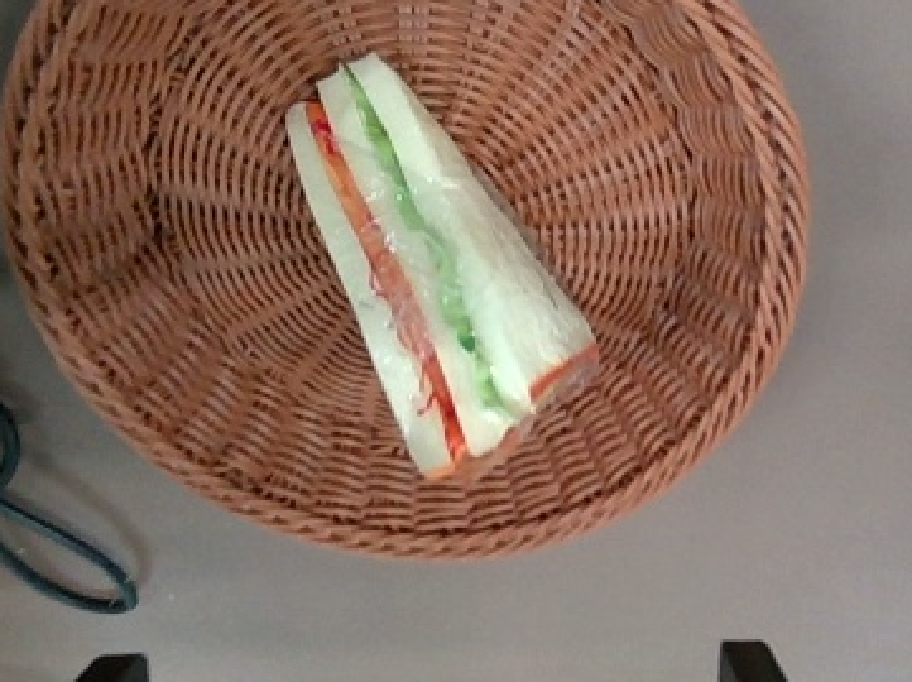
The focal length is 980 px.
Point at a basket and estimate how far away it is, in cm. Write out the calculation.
Pixel: (135, 46)
Endpoints: (1, 190), (807, 190)
Size in the image = 807 - 1 = 806 px
True size ≈ 28.5 cm
Depth = focal length × true size / size in the image = 980 × 28.5 / 806 = 34.7 cm
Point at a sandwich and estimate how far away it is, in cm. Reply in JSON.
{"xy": [435, 263], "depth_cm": 32.1}
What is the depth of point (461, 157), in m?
0.36
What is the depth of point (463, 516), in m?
0.44
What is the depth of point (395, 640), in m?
0.55
